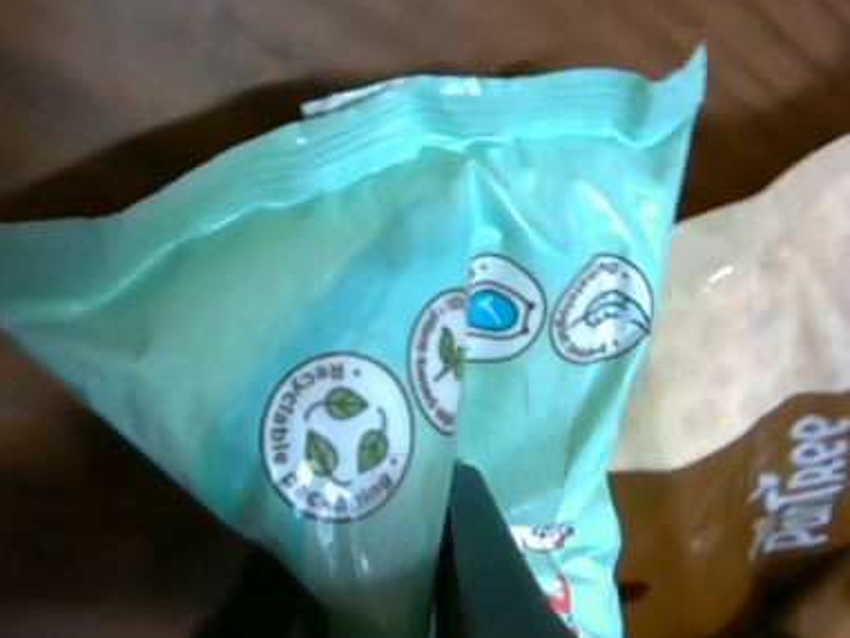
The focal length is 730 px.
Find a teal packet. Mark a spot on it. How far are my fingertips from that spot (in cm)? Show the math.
Where the fingertips would meet: pixel (378, 510), depth ≈ 9.5 cm
Teal packet: pixel (387, 337), depth ≈ 7.9 cm
Ahead = object depth − fingertip depth = 7.9 − 9.5 = -1.6 cm
Right of the fingertips ≈ 0.1 cm
Down from the fingertips ≈ -2.5 cm
Total distance = √(ahead² + right² + down²) = √((-1.6)² + 0.1² + (-2.5)²) = 3.0 cm
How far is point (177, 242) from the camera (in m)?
0.081
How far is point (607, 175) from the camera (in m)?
0.104
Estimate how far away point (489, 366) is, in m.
0.099
